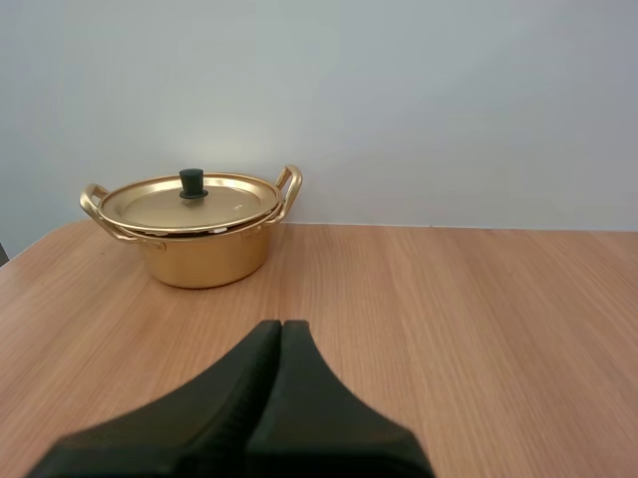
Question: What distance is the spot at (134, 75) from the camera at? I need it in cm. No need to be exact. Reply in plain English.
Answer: Its depth is about 42 cm.

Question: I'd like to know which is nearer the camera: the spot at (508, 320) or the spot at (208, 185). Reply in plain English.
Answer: I'd say the spot at (508, 320).

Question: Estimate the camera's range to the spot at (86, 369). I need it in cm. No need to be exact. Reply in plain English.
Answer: That's 29 cm.

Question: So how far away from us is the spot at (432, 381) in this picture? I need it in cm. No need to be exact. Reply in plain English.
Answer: 28 cm, roughly.

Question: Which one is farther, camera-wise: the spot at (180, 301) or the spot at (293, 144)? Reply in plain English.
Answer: The spot at (293, 144) is the farther one.

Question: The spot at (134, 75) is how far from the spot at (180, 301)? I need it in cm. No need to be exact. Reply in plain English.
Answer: It comes to 26 cm.

